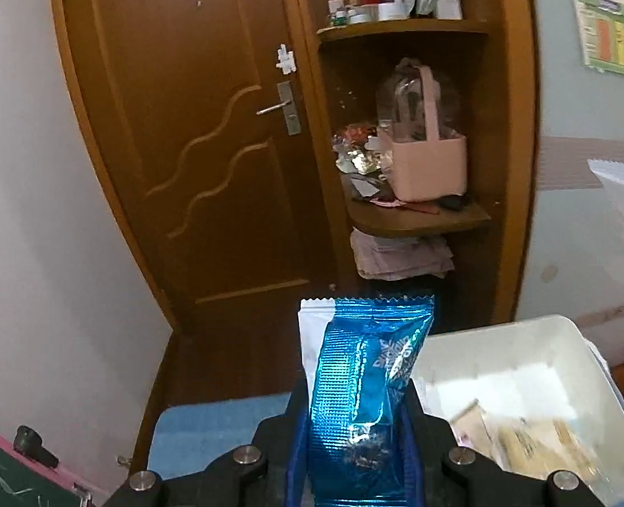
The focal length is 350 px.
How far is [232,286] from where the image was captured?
58.75 inches

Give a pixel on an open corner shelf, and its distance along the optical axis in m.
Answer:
[407,27], 0.492 m

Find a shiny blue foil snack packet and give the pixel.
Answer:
(368, 406)

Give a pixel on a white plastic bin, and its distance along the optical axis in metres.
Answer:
[616,406], 0.228 metres

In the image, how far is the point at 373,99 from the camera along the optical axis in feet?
3.52

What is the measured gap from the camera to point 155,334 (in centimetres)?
143.5

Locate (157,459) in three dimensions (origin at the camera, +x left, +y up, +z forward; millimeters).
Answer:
(226, -277, 391)

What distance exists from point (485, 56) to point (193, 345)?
5.234 feet

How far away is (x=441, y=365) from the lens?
1.302 feet

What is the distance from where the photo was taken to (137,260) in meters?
1.39

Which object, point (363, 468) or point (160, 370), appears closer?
point (363, 468)

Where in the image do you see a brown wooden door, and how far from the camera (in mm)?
(181, 146), 1177 mm

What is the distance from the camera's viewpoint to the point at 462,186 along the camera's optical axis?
75.3 cm

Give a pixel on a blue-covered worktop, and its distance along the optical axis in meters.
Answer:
(215, 428), 0.424 meters

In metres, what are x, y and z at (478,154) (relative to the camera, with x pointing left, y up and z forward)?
(-0.350, 0.225, 0.670)

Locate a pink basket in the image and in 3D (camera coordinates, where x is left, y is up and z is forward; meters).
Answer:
(427, 168), at (-0.253, 0.196, 0.735)

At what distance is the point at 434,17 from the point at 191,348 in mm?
1587

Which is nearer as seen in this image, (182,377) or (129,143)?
(129,143)

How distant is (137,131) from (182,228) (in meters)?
0.44

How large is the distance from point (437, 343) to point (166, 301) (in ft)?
4.67

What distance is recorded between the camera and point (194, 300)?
153.1 cm

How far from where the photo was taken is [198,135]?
45.65 inches

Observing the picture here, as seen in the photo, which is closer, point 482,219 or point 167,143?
point 482,219
